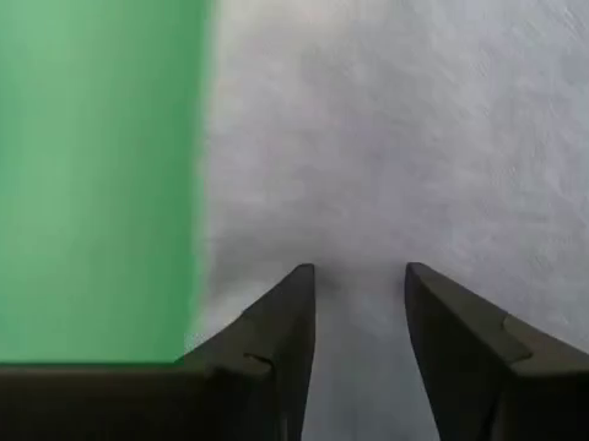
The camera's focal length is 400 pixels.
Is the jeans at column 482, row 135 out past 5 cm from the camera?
Yes
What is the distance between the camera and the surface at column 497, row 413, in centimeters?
About 6.1 cm
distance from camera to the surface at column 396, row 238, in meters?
About 0.116 m
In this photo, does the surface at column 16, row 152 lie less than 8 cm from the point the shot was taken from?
No
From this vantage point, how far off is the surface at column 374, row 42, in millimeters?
About 118 mm
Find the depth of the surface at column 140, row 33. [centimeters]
About 13.7 cm
